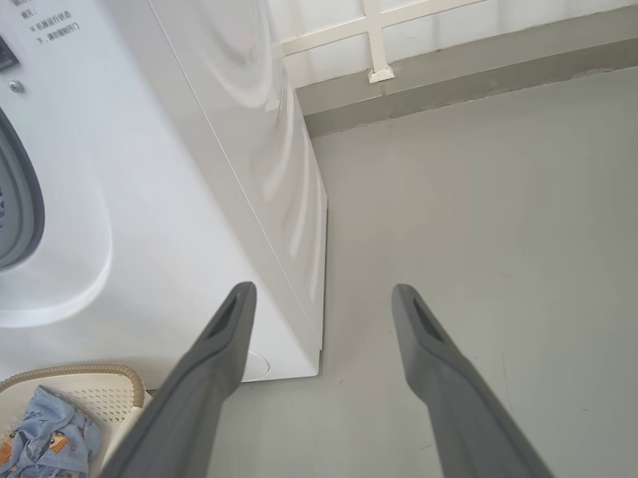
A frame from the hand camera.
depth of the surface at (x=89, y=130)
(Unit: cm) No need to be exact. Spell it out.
twenty-two centimetres
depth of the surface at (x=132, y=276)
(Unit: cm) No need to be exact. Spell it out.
thirty-two centimetres
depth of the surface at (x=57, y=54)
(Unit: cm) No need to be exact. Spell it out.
nineteen centimetres
